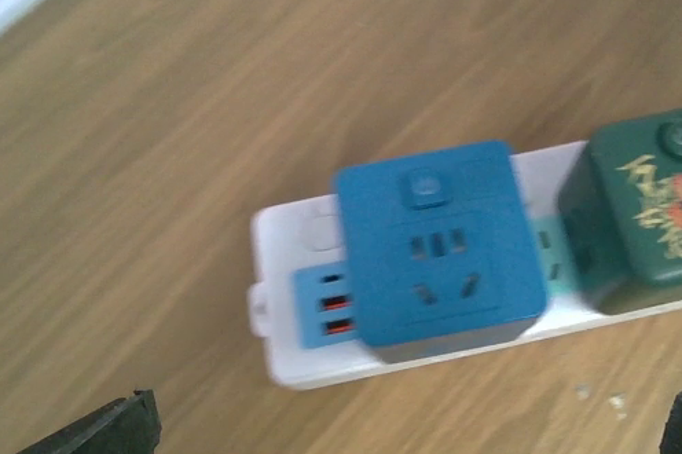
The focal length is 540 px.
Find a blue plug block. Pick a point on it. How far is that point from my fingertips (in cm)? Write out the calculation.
Where the fingertips would meet: at (406, 429), depth ≈ 9.5 cm
Blue plug block: at (442, 256), depth ≈ 16.4 cm
Forward = object depth − fingertip depth = 16.4 − 9.5 = 6.9 cm
Right of the fingertips ≈ 1.1 cm
Down from the fingertips ≈ -2.8 cm
Distance = √(forward² + right² + down²) = √(6.9² + 1.1² + (-2.8)²) = 7.5 cm
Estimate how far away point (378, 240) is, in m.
0.167
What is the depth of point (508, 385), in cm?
23.5
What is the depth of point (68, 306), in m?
0.261
